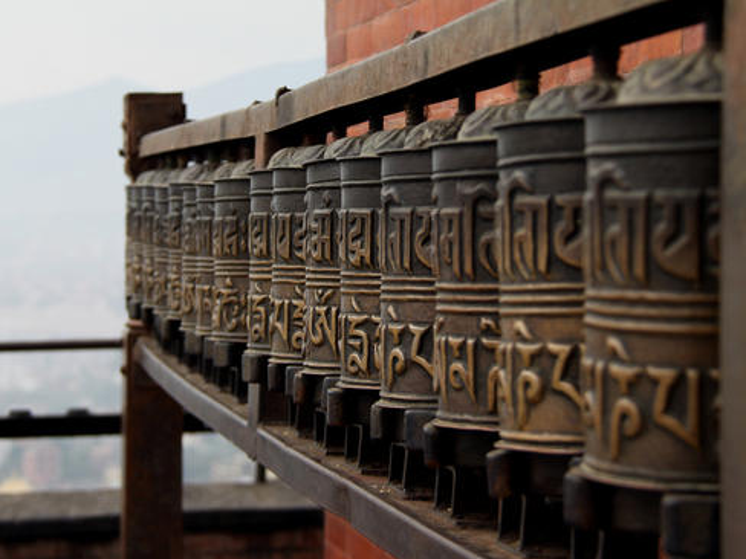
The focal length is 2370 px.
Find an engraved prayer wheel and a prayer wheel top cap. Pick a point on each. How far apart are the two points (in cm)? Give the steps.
Engraved prayer wheel: at (651, 335), depth: about 289.2 cm
Prayer wheel top cap: at (674, 80), depth: about 290.1 cm
Offset in the image plane: about 31.4 cm
Depth offset = 290.1 - 289.2 = 0.9 cm
Distance = sqrt(offset in the image plane^2 + depth offset^2) = sqrt(31.4^2 + 0.9^2) = 31.4 cm
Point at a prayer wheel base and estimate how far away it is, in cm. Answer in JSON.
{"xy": [644, 541], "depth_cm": 319.0}
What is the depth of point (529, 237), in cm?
317.4
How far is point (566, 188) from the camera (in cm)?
314.0
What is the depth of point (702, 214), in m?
2.837
